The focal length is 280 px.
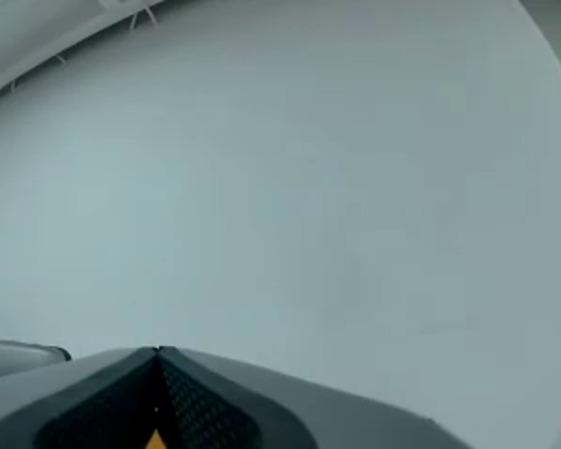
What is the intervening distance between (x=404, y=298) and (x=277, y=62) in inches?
41.05

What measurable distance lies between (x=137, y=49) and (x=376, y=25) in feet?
4.056

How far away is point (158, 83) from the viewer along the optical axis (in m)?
1.221

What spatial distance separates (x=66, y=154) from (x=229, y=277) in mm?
1142

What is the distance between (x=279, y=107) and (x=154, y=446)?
1.310 m

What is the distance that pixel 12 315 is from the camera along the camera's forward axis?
1.053 metres

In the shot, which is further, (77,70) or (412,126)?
(77,70)

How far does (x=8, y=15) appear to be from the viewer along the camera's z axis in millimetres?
921

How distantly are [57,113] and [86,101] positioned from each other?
259 mm

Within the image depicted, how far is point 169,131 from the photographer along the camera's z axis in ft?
3.831

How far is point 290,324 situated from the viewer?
3.253 feet

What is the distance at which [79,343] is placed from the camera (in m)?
1.013

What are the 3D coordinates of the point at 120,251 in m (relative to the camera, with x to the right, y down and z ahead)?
(-0.679, 0.128, 1.084)

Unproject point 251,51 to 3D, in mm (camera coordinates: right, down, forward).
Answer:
(-84, -795, 1204)

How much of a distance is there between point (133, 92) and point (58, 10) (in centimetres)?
83.3

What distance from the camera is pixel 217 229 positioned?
1074 millimetres

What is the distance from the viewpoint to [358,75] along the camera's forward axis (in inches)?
44.94

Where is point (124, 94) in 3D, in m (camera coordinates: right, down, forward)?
(-0.773, -0.703, 1.233)

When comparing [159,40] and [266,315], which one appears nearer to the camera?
[266,315]

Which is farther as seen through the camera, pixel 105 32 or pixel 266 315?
pixel 105 32

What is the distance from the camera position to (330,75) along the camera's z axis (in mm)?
1149
